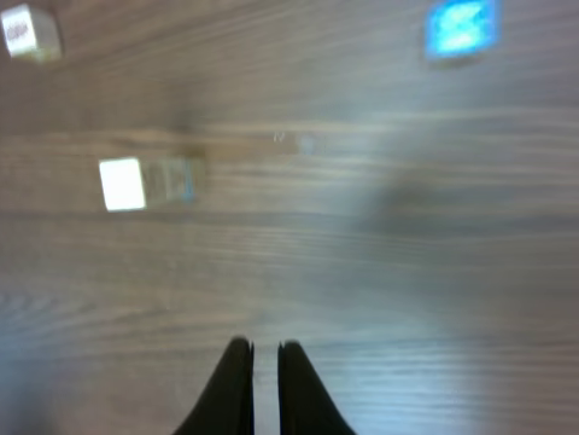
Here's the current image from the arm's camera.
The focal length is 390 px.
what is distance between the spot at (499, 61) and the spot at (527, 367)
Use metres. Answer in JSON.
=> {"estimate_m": 0.224}
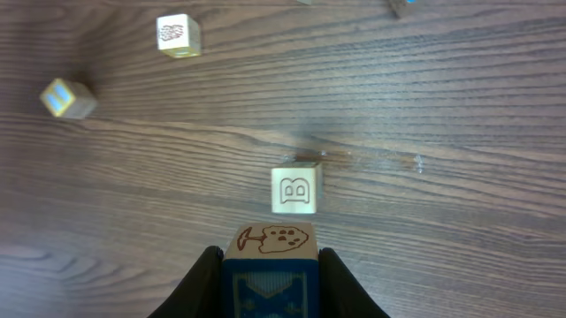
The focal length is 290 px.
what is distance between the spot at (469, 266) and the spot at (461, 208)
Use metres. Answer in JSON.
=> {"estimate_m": 0.052}
